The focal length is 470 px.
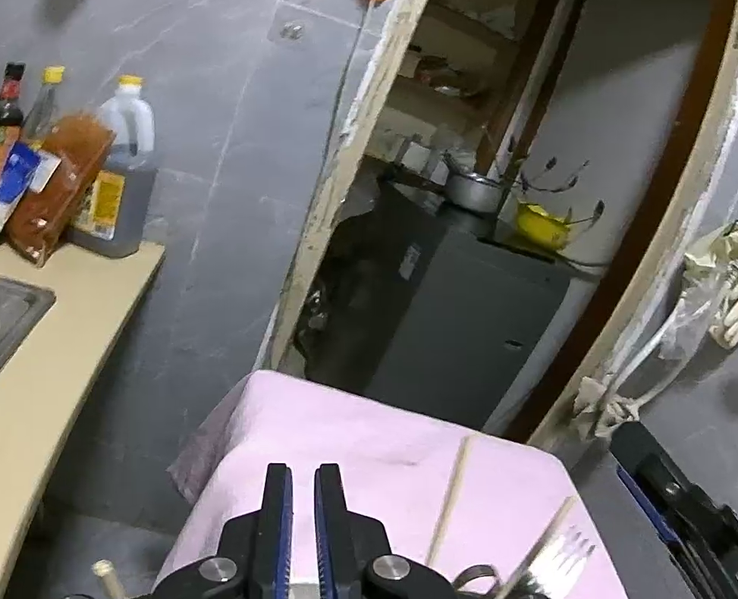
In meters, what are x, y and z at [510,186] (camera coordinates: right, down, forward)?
(0.605, -0.485, 1.882)

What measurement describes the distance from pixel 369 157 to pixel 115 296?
1.57 meters

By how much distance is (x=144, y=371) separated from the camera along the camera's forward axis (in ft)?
2.54

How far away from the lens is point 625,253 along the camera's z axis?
0.98 meters

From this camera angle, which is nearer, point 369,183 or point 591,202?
point 591,202

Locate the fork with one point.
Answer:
[554, 553]

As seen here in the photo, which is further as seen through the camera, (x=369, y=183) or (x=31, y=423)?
(x=369, y=183)

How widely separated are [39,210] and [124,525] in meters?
0.82

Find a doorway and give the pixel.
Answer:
[498,171]

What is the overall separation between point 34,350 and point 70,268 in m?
0.19

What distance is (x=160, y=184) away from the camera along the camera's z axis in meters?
0.64

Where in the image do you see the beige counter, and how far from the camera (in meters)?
(6, 436), 0.268 meters

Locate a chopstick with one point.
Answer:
(449, 501)

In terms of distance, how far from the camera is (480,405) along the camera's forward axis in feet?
4.81

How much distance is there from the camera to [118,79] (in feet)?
1.83

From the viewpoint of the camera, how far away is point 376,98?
2.199 feet

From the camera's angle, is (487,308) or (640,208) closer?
(640,208)

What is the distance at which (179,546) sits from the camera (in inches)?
12.92

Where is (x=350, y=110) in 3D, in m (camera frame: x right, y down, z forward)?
(-0.021, -0.284, 0.662)

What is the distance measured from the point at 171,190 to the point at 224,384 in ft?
1.21

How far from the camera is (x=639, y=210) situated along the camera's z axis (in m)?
0.96
